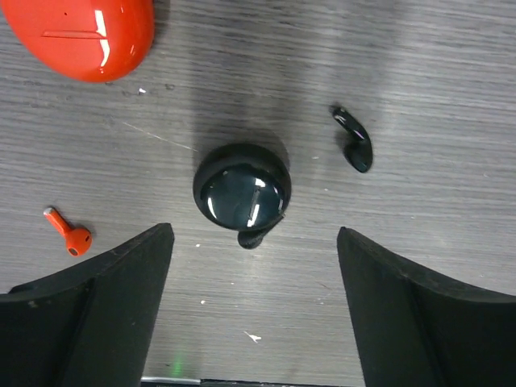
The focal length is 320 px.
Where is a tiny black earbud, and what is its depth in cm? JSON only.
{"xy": [359, 148], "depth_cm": 14.5}
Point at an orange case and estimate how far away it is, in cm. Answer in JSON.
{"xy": [92, 40], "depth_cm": 10.5}
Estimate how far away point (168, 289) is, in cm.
23.3
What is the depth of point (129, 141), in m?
0.15
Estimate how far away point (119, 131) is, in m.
0.15
